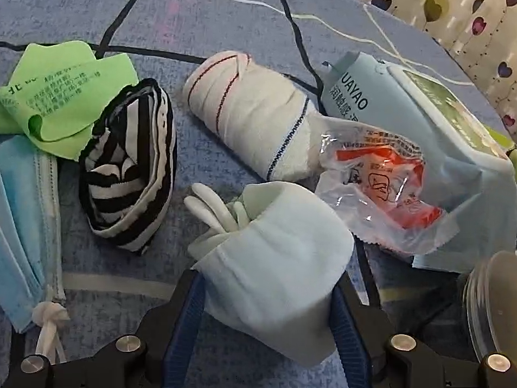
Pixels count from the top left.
> Can I get the width of the white cloth near (250, 105)?
A: 78 millimeters
B: 18 millimeters
C: 48 millimeters
D: 29 millimeters
C
> So how far away from us is the white cloth near (250, 105) in this picture?
A: 91 millimeters
B: 157 millimeters
C: 53 millimeters
B
